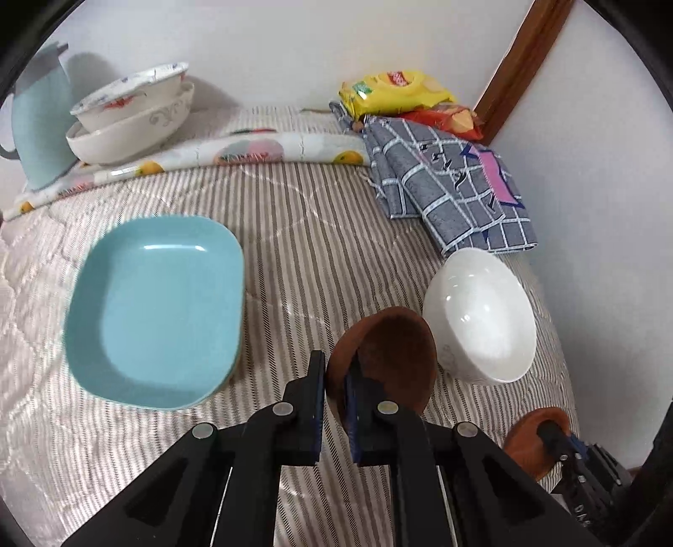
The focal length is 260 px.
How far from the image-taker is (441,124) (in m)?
0.308

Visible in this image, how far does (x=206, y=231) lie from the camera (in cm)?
17.8

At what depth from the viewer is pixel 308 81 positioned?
1.106 ft

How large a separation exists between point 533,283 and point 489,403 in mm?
228

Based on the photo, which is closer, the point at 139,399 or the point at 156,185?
the point at 139,399

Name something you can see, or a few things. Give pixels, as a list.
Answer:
- pale blue jug (40,122)
- folded checked cloth (446,181)

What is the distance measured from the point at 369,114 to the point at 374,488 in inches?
17.79

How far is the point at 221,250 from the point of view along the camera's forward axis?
0.592ft

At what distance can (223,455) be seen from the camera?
60 millimetres

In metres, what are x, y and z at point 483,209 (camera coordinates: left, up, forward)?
(-0.206, 0.114, 0.297)

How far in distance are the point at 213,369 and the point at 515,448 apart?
0.967 feet

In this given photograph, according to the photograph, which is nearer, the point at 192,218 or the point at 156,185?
the point at 192,218

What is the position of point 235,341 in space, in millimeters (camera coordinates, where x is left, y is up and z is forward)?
(57, -29, 142)

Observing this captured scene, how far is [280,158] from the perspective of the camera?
26.8 cm

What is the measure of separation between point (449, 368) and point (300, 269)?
147 millimetres

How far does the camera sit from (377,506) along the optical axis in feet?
0.479

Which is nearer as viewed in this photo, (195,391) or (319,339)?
(195,391)

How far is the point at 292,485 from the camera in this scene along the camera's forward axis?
5.63 inches
